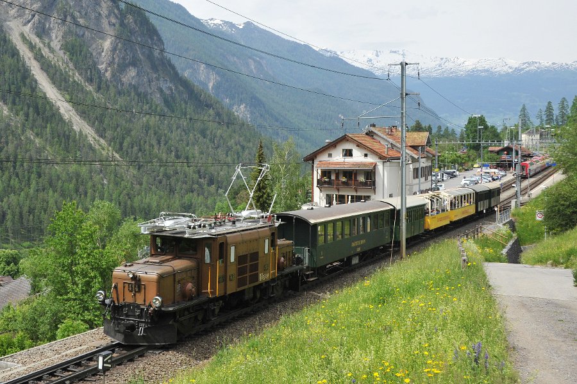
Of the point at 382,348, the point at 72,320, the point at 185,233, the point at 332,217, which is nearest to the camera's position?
the point at 382,348

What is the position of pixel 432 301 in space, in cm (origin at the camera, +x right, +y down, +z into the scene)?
(385, 293, 1459)

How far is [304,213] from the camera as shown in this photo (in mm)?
24062

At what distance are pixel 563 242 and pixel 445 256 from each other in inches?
479

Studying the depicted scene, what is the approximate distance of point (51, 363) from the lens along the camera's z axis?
14.3 metres

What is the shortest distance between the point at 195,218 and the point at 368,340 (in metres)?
7.97

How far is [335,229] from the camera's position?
25.2 m

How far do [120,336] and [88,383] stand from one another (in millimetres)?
2375

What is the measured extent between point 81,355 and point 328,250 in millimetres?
12558

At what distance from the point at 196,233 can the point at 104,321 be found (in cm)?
362

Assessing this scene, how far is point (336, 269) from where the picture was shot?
28.0 meters

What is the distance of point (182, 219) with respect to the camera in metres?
18.3

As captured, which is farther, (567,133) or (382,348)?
(567,133)

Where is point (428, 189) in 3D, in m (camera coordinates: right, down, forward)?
(17.41, -0.32, 67.81)

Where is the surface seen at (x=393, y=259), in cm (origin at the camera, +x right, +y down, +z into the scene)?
(585, 376, 3047)

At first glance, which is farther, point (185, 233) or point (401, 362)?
point (185, 233)

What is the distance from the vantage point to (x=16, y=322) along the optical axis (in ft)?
177

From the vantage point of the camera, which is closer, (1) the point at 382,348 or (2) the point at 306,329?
(1) the point at 382,348

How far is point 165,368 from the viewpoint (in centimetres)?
1420

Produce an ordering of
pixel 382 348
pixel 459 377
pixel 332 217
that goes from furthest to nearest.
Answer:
pixel 332 217, pixel 382 348, pixel 459 377

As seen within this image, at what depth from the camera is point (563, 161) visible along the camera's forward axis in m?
53.2

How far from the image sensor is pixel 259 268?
19219 mm

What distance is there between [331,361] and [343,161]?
164 ft
